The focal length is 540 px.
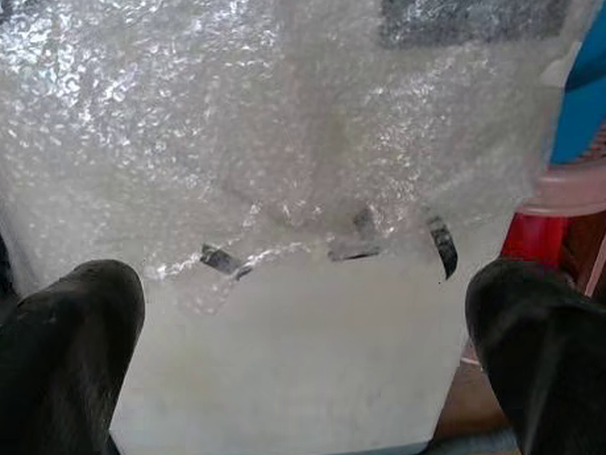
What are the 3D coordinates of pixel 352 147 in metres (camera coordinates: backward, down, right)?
(-0.390, -0.057, 0.035)

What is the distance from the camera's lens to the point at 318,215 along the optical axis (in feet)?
1.35

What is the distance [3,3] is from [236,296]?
28.9cm

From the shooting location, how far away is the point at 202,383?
60.1cm

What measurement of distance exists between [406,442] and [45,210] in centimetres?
64.0

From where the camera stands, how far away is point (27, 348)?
64 mm

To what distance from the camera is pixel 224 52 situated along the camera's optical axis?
1.126 ft

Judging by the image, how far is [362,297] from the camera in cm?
52.6

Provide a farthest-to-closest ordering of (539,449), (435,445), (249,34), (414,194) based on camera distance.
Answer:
1. (435,445)
2. (414,194)
3. (249,34)
4. (539,449)

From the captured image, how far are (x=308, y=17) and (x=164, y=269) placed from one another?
8.47 inches

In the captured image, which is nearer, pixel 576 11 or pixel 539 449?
pixel 539 449

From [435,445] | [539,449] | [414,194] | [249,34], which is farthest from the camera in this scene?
[435,445]

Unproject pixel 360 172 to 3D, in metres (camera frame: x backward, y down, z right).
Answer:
(-0.401, -0.040, 0.042)

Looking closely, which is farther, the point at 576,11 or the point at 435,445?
the point at 435,445

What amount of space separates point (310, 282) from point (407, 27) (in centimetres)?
23.6

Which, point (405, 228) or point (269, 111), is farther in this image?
point (405, 228)

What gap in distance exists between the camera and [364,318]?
553 millimetres

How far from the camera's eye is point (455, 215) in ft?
1.46

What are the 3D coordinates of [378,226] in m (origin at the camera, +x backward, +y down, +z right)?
(-0.432, -0.001, 0.060)

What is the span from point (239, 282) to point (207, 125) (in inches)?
6.56

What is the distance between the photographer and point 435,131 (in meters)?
0.40

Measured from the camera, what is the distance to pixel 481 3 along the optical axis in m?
0.36

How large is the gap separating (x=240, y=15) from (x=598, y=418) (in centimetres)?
31.6
